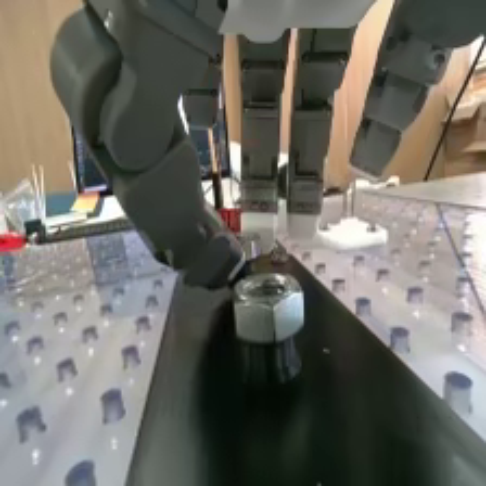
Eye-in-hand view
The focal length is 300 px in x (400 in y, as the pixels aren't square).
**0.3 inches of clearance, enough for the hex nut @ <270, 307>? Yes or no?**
No.

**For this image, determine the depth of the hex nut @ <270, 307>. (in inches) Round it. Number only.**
3

